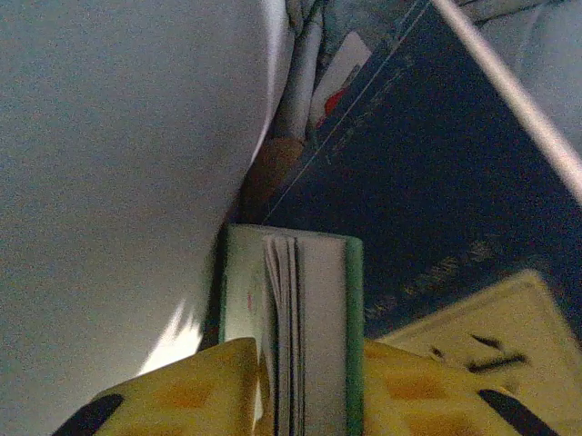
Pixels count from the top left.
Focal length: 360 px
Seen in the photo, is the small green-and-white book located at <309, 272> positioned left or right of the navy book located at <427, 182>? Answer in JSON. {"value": "left"}
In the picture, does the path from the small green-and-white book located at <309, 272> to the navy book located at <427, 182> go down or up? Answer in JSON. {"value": "up"}
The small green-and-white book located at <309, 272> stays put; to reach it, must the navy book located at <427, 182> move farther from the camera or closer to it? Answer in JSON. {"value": "closer"}
